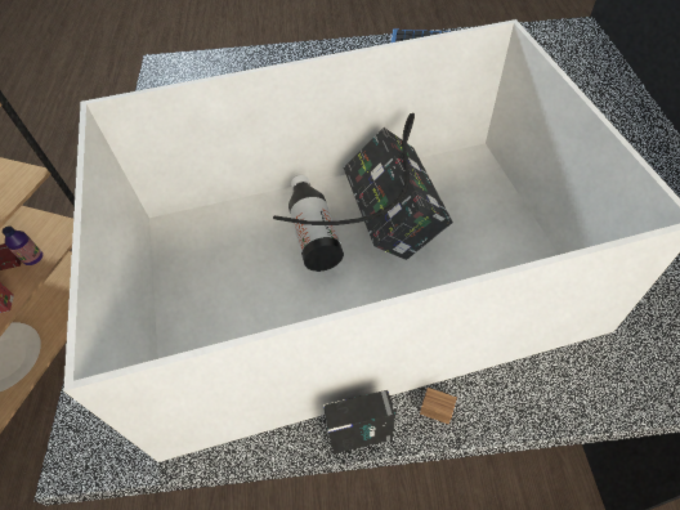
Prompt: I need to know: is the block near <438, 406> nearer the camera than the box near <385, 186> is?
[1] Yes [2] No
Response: 1

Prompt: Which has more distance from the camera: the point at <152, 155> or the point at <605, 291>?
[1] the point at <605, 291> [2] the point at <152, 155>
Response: 2

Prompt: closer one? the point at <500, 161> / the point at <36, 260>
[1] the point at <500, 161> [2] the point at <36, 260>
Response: 1

